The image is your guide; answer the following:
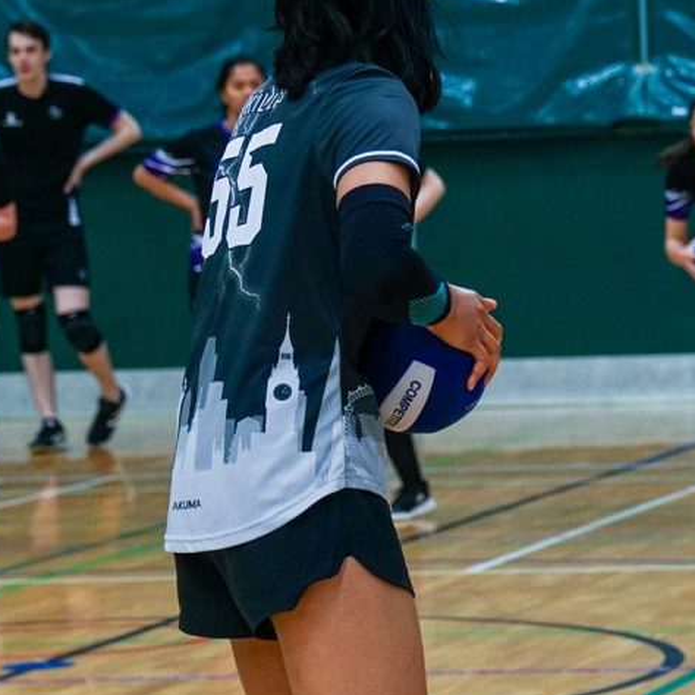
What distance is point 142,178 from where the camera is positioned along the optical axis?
994 inches

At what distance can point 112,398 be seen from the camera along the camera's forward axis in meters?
26.6

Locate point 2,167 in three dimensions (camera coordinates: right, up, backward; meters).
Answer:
(-1.27, 0.66, -18.50)

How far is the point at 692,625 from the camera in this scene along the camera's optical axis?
14.7 m

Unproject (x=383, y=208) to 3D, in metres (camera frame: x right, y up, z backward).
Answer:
(0.04, 0.16, -5.69)

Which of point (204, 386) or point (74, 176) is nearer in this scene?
point (204, 386)

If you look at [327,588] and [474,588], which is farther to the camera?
[474,588]

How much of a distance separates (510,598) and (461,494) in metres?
5.68

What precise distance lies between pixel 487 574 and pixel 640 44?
42.0 ft

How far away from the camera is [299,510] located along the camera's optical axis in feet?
19.5

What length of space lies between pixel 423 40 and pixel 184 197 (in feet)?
61.6

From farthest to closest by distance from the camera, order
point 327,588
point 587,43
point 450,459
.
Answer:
point 587,43 > point 450,459 > point 327,588

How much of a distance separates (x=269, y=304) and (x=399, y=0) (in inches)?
18.2

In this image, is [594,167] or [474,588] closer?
[474,588]

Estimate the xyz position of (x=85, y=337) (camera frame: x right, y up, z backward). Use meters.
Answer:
(-1.37, 0.05, -26.31)

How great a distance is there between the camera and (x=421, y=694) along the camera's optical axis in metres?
6.02

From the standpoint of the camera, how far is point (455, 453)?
82.0 feet

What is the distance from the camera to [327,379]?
600 centimetres

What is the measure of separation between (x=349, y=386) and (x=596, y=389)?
24.2 meters

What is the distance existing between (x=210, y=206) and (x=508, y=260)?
24.1 metres

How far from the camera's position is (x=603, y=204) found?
3018cm

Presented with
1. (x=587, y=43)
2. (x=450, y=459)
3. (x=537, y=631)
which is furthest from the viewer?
(x=587, y=43)

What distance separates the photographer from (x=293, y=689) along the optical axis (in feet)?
19.7
